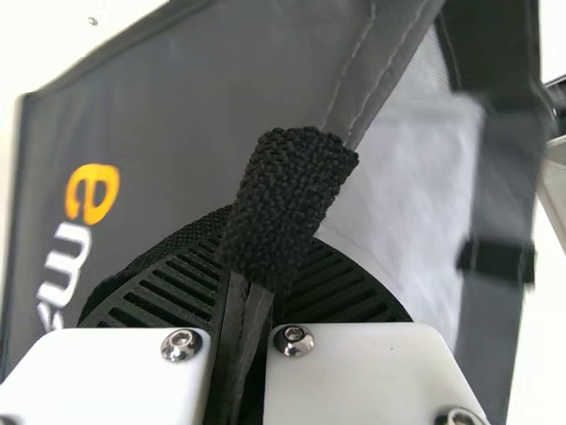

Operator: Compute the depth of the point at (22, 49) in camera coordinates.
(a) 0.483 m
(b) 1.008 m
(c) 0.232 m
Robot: a
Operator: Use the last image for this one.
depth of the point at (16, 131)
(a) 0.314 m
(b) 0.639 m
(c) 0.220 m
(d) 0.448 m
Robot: d
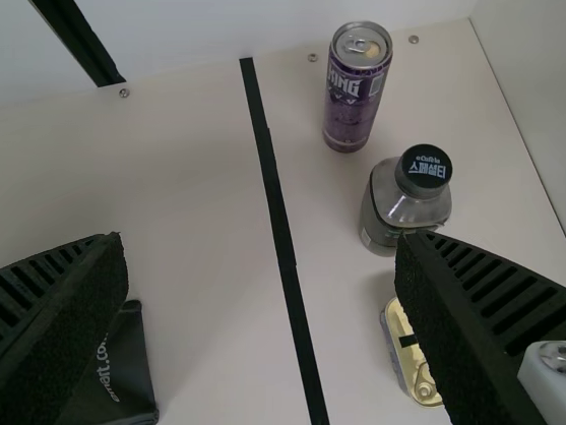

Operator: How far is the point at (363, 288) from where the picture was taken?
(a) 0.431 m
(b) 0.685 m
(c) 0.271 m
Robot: a
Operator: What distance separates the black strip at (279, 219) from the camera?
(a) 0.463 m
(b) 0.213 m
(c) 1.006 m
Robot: a
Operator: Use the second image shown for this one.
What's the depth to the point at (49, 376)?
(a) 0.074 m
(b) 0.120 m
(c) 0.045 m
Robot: a
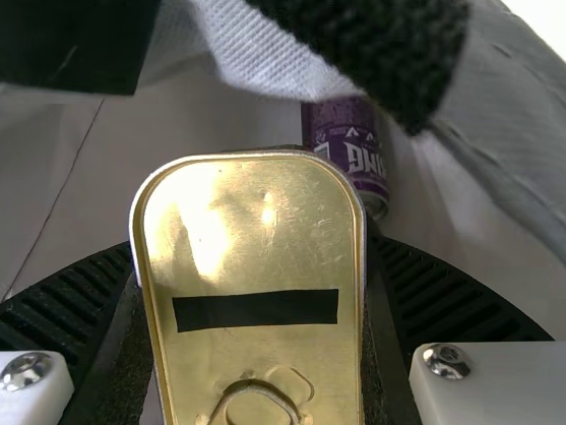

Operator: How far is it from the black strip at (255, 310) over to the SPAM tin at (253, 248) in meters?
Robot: 0.015 m.
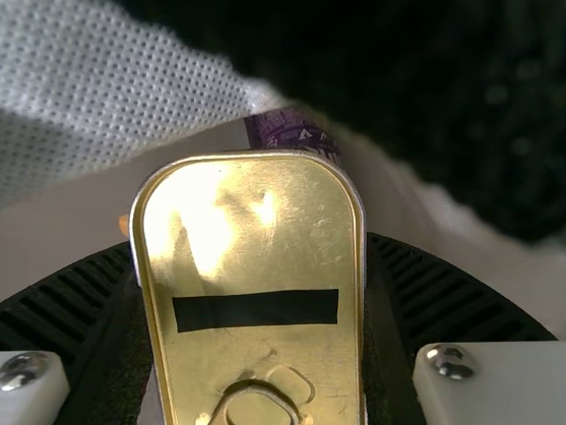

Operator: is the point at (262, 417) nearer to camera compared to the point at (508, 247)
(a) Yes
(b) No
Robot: a
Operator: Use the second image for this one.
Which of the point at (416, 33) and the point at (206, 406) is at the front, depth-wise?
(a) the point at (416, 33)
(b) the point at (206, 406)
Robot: b
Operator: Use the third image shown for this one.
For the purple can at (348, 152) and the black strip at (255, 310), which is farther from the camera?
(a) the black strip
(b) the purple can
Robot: b
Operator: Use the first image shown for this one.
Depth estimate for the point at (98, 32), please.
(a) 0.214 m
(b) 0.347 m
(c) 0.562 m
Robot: c
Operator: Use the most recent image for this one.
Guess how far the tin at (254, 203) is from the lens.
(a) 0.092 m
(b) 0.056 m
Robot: a
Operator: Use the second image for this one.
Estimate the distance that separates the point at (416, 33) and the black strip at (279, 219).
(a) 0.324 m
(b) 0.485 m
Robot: a
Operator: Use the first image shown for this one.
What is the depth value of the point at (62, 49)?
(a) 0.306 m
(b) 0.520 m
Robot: b
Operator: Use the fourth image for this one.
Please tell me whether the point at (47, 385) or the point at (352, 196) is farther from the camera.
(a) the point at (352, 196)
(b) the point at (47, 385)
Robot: a
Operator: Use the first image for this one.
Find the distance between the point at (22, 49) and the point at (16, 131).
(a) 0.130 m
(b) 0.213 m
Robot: a
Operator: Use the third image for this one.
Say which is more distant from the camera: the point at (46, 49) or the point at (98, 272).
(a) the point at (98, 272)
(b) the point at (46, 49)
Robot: a
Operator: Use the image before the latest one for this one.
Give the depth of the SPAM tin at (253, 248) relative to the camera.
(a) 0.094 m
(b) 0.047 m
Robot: a
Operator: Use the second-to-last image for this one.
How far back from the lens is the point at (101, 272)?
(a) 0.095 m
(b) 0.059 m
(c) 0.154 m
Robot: a
